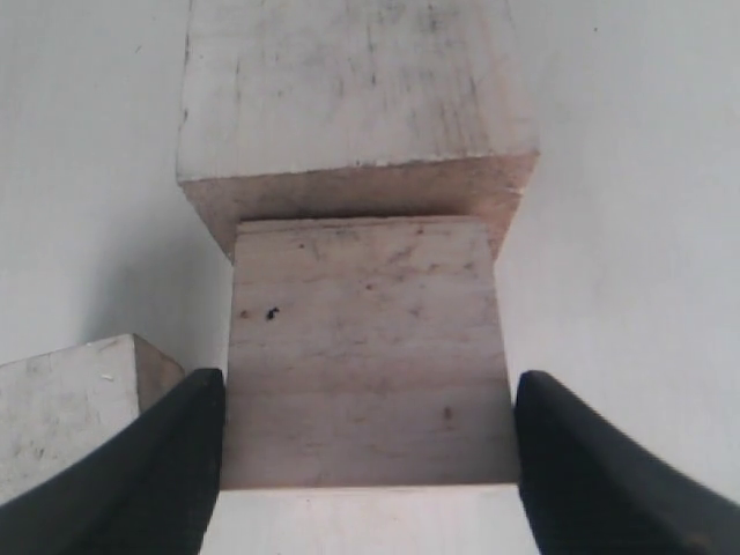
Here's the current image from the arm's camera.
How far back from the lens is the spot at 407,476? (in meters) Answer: 0.078 meters from the camera.
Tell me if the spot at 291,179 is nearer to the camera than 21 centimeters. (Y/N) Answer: Y
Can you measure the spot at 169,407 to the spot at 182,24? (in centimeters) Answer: Approximately 19.4 centimeters.
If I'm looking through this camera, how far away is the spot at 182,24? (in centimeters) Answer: Roughly 24.0 centimeters from the viewpoint.
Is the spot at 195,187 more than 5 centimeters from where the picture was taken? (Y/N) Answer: Y
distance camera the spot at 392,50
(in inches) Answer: Maybe 5.0 inches.
